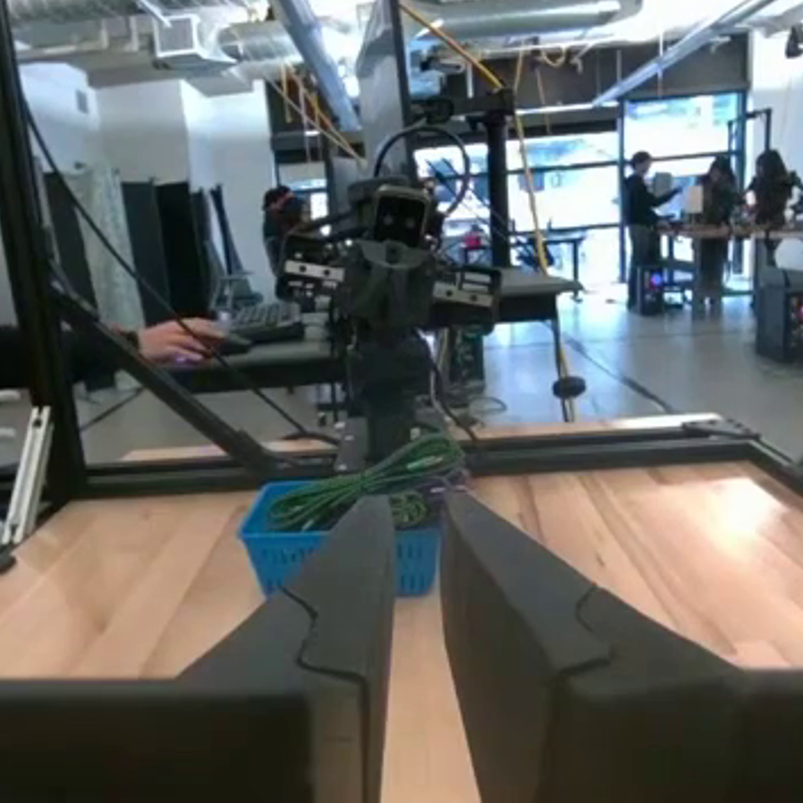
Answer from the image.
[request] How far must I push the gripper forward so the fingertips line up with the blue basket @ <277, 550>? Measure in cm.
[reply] About 35.7 cm.
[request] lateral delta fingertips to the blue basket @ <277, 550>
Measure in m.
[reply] Left 0.064 m.
